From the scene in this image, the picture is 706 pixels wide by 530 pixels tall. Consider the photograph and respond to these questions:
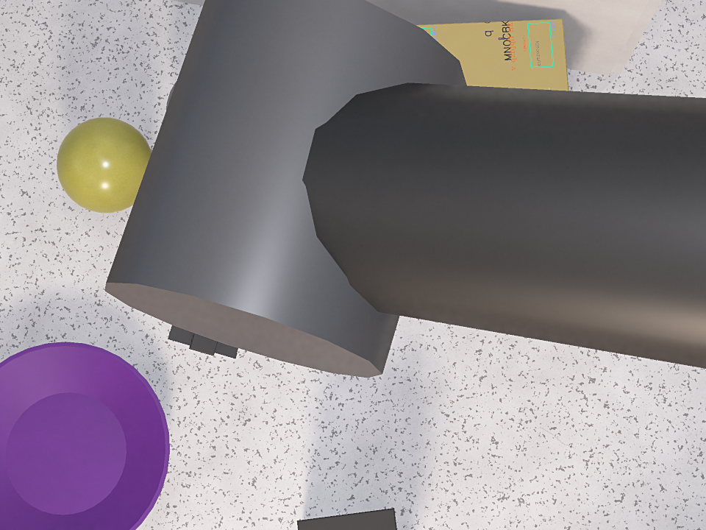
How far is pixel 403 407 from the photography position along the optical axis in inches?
33.35

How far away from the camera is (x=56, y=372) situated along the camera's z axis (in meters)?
0.842

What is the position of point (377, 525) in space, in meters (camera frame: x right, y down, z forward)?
(0.015, 0.162, 0.760)

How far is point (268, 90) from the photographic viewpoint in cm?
42.4

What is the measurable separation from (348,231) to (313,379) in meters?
0.453

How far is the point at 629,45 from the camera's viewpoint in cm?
85.0

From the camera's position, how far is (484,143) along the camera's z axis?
0.385 meters

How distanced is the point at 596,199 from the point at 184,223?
5.62 inches

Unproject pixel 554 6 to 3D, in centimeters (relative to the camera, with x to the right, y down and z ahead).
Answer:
(13.3, -17.1, 80.5)

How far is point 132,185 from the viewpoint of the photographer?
0.832 meters

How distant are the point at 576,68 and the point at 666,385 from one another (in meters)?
0.239

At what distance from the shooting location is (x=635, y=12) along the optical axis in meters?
0.792

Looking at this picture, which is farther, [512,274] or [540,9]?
[540,9]

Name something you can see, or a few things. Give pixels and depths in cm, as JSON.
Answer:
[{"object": "plate", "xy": [78, 440], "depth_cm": 84.0}]

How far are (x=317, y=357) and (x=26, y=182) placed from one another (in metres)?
0.484

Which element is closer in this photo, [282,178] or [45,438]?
[282,178]

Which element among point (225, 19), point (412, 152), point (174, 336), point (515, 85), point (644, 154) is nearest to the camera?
point (644, 154)

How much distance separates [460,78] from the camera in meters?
0.465
